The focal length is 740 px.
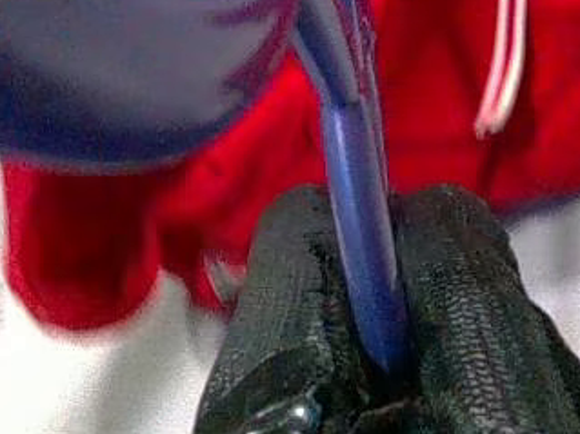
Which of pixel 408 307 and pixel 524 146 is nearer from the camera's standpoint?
pixel 408 307

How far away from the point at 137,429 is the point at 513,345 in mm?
319

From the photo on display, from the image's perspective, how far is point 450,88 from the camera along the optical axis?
9.04 inches

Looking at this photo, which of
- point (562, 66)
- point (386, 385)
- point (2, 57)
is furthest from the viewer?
point (562, 66)

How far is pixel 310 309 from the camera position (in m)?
0.067

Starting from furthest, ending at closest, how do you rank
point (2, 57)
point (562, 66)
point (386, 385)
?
point (562, 66) → point (386, 385) → point (2, 57)

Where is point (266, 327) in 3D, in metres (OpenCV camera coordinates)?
(-0.002, 0.010, 0.067)

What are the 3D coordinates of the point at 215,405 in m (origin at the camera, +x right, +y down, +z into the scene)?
(-0.006, 0.016, 0.064)

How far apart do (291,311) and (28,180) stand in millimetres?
210

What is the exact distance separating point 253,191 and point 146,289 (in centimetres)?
6.3

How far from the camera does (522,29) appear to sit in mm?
220

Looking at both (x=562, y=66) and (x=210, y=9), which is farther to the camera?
(x=562, y=66)

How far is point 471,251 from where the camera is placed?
72 mm

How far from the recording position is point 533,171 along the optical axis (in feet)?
0.775

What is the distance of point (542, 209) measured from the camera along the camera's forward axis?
0.872ft

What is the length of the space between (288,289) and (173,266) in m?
0.237

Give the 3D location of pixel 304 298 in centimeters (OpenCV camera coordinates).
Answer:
(0.1, 0.7, 6.8)

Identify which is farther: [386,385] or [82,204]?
[82,204]

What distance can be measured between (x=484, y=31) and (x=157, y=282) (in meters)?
0.159

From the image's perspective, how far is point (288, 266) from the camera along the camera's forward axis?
72 millimetres

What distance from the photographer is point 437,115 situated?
233mm

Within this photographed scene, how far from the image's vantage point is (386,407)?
66mm

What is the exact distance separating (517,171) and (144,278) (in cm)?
14.8
